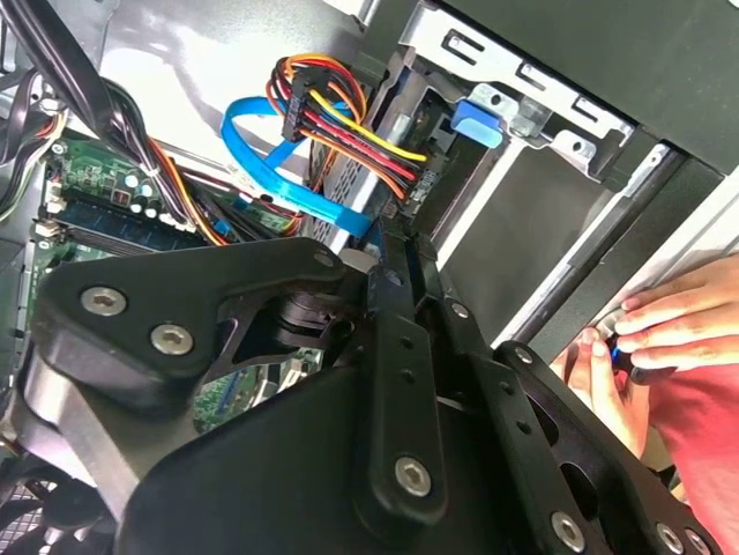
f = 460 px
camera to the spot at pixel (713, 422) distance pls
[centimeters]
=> 55.5 cm
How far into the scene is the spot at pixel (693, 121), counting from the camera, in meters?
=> 0.142 m
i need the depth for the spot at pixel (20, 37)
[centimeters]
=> 14.6 cm
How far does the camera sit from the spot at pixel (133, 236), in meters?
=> 0.286 m
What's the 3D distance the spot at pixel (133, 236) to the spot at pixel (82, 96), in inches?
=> 5.3 in
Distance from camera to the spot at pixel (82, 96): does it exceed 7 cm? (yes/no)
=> Yes
